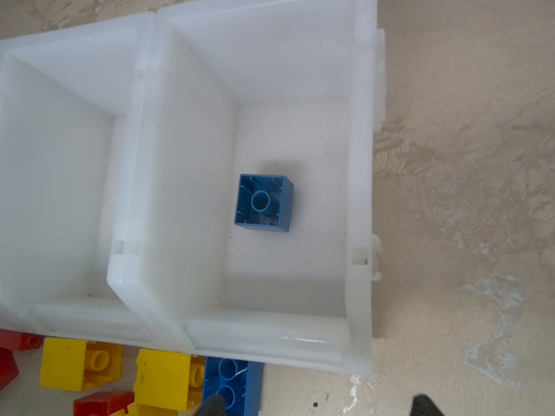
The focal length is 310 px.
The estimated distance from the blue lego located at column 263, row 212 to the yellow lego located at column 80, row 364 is 16.4cm.
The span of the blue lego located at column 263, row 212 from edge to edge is 3.6cm.
